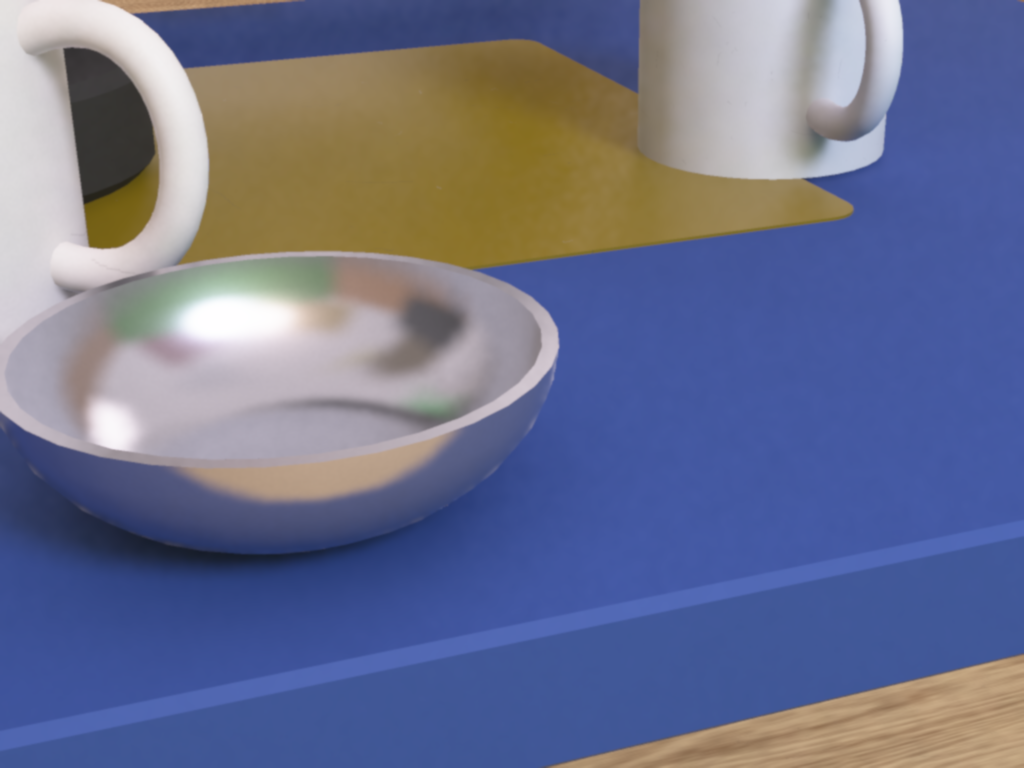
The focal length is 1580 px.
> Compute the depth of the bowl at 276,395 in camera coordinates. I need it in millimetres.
320
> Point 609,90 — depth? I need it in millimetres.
581
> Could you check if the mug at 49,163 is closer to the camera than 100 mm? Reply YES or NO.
NO.
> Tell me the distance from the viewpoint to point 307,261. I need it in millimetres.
326
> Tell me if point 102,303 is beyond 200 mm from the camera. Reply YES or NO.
YES.
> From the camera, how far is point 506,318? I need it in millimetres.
305
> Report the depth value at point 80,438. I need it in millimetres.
291
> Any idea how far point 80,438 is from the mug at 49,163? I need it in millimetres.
73
